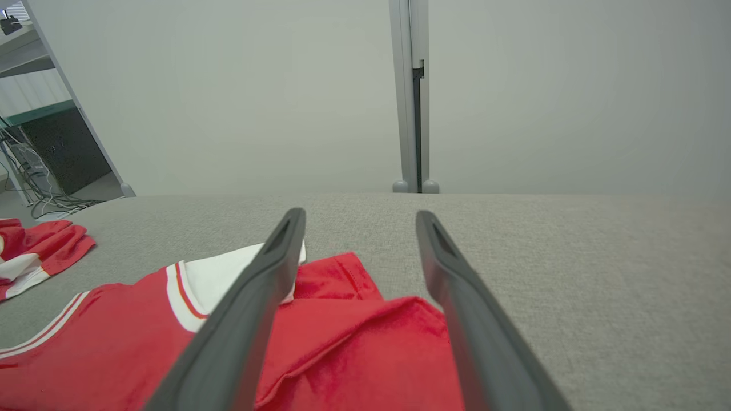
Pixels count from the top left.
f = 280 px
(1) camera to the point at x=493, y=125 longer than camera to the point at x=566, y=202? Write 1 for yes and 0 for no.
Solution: 1
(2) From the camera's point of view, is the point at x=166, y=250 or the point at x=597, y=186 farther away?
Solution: The point at x=597, y=186 is the more distant one.
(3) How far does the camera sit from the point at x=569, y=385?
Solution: Approximately 0.151 m.
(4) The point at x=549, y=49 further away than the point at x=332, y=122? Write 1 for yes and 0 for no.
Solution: 0
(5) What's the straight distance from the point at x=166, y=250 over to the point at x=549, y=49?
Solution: ~0.653 m
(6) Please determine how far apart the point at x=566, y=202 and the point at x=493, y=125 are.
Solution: They're about 0.284 m apart.
